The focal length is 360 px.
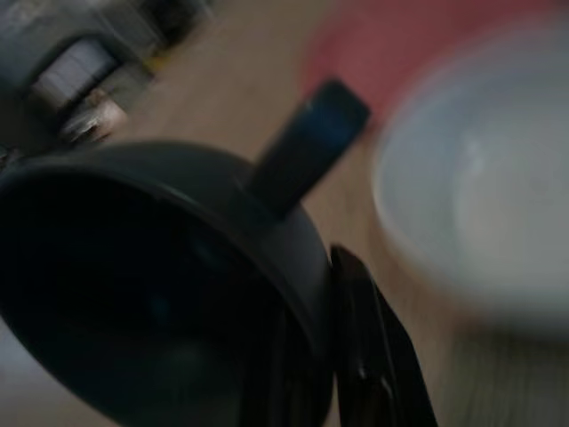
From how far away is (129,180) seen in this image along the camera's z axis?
6.6 centimetres

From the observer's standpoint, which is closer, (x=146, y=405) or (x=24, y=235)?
(x=24, y=235)

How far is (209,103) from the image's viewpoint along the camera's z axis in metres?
0.47

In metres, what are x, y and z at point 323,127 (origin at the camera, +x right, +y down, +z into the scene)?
(0.006, -0.015, 0.066)

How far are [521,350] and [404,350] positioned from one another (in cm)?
13.4

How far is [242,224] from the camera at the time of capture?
0.07 metres

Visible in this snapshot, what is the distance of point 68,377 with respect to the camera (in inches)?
4.41

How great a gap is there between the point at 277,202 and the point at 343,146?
17 mm

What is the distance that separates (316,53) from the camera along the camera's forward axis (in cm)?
37.7

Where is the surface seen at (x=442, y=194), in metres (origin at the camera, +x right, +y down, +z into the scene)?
(0.092, -0.010, 0.218)

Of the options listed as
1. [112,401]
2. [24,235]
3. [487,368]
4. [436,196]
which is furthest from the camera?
[436,196]

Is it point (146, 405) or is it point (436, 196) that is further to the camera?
point (436, 196)

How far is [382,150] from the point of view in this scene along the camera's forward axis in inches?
8.38

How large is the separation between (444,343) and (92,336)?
15.9 cm

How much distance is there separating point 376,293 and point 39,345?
99 mm

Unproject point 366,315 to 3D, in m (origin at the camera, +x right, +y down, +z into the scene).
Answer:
(0.015, 0.021, 0.072)

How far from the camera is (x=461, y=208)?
21.1cm

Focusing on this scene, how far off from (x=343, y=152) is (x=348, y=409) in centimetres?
4.6

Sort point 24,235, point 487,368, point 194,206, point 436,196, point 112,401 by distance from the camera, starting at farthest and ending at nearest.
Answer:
1. point 436,196
2. point 487,368
3. point 112,401
4. point 24,235
5. point 194,206

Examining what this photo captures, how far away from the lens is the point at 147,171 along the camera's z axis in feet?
0.22

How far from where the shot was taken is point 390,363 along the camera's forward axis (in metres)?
0.07
